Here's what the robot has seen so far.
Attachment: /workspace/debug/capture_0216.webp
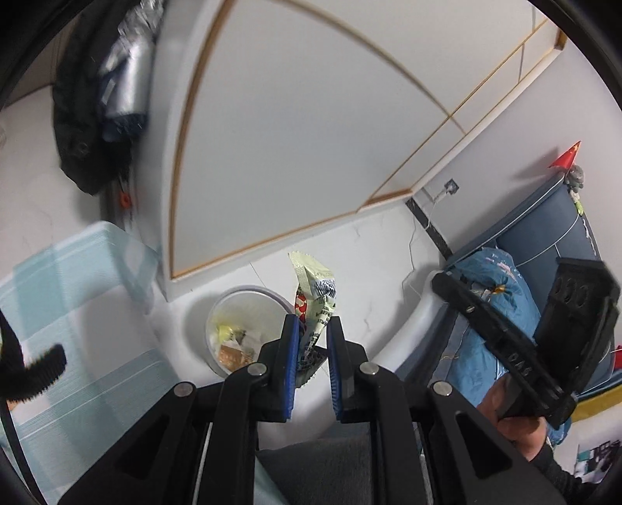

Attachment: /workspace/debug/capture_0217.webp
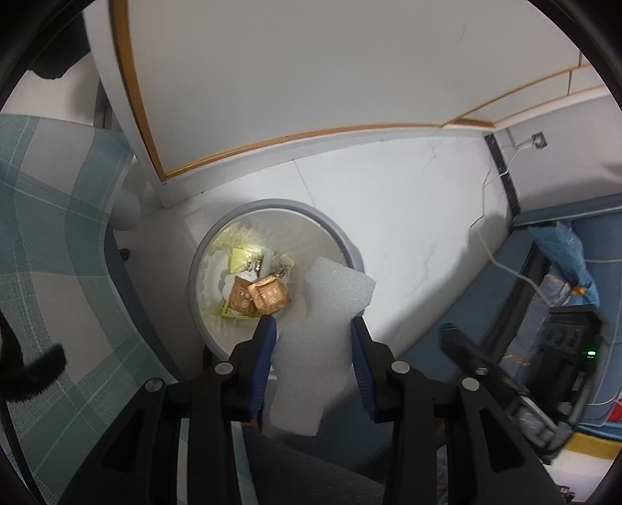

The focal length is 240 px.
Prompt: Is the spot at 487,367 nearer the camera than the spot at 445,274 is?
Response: yes

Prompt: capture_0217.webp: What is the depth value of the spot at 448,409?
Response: roughly 62 mm

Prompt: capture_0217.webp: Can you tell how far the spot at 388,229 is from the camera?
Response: roughly 609 mm

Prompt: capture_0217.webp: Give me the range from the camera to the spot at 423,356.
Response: roughly 513 mm

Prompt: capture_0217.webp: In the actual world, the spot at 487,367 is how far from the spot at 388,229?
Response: roughly 530 mm

